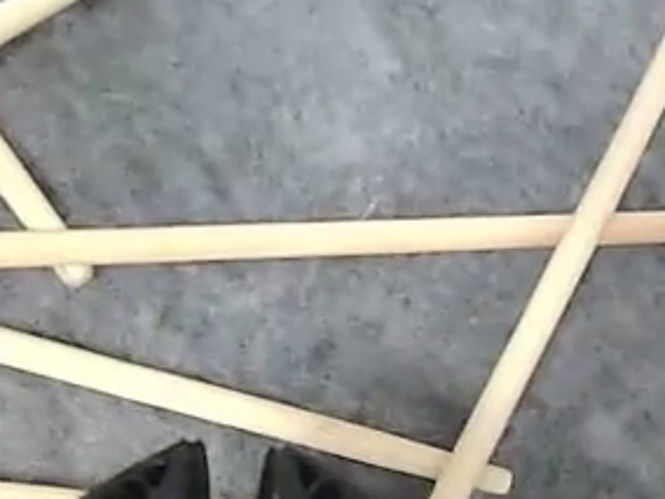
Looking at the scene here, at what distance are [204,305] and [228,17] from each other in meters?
0.05

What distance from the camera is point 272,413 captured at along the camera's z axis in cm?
17.2

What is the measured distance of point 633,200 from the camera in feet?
0.63

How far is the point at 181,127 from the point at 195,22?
0.02 m

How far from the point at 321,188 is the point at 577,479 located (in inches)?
2.65

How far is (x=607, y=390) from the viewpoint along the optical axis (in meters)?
0.19

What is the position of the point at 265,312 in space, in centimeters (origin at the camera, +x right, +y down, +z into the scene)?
(-1.1, 1.1, 17.6)

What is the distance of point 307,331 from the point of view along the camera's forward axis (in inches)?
6.97

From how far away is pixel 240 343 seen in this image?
0.17m

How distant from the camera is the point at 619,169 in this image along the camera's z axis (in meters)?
0.19

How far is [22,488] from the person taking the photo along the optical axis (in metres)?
0.16

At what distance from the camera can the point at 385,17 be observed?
7.34 inches

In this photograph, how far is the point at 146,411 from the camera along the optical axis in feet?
0.56

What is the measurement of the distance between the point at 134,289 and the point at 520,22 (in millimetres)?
83

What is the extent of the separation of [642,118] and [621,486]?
0.07m

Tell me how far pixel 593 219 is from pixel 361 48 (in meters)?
0.05

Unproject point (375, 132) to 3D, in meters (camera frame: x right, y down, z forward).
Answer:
(0.007, -0.020, 0.183)

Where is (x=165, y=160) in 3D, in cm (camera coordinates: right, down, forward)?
(-2.8, -1.5, 17.5)
